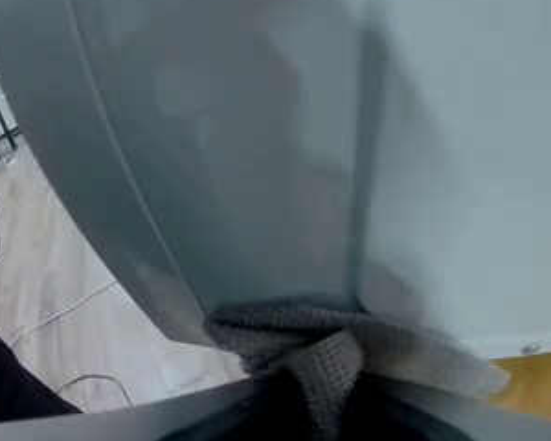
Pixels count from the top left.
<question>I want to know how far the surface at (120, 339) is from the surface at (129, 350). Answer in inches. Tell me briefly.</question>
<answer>Around 2.9 inches, point to point.</answer>
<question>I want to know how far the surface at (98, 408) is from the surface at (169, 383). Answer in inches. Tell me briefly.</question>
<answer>Around 13.5 inches, point to point.</answer>
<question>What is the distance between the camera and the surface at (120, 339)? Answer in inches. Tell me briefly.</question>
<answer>Depth: 40.0 inches.</answer>
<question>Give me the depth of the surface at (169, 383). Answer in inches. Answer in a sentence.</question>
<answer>It's 34.8 inches away.</answer>
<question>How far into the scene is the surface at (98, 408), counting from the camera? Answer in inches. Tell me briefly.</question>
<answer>34.1 inches.</answer>
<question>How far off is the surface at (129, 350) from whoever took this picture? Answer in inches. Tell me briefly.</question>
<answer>About 38.5 inches.</answer>
